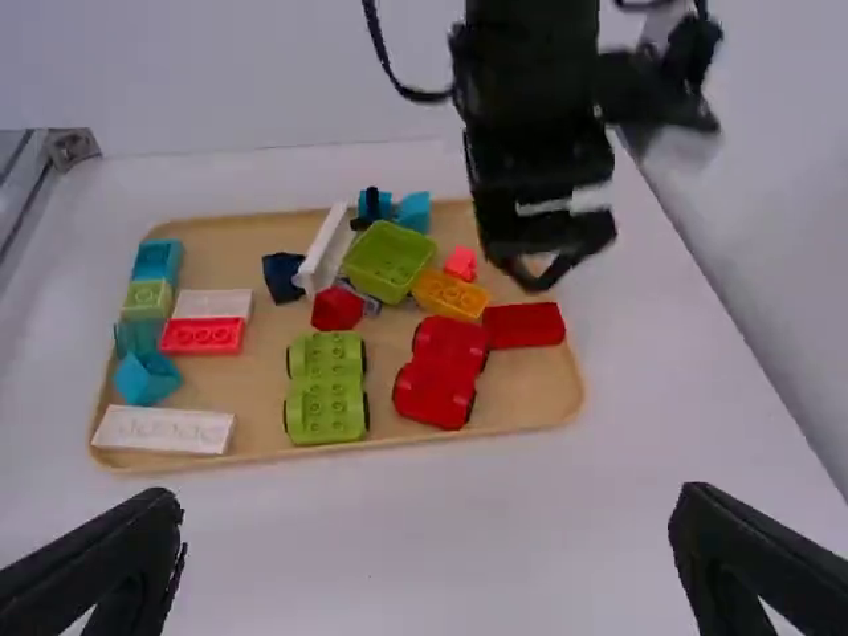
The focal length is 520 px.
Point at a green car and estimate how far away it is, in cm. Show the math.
Pixel: (325, 411)
Opposite edges: (284, 412), (368, 408)
Size in the image = sqrt((368 - 284)^2 + (412 - 408)^2) = 84 px
Physical size ≈ 6.0 cm
Distance from the camera = focal length * physical size / size in the image = 520 * 6.0 / 84 = 37.1 cm
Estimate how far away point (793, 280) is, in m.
0.438
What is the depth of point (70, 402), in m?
0.407
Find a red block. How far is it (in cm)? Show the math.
Pixel: (531, 323)
Opposite edges: (485, 328), (563, 322)
Size in the image = sqrt((563 - 485)^2 + (328 - 322)^2) = 78 px
Physical size ≈ 6.7 cm
Distance from the camera = focal length * physical size / size in the image = 520 * 6.7 / 78 = 44.7 cm
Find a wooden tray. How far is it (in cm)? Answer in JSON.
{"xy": [531, 387], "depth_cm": 42.5}
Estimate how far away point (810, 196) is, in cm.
41.5
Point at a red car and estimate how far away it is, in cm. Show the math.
Pixel: (431, 394)
Opposite edges: (395, 381), (472, 405)
Size in the image = sqrt((472 - 395)^2 + (405 - 381)^2) = 81 px
Physical size ≈ 6.0 cm
Distance from the camera = focal length * physical size / size in the image = 520 * 6.0 / 81 = 38.5 cm
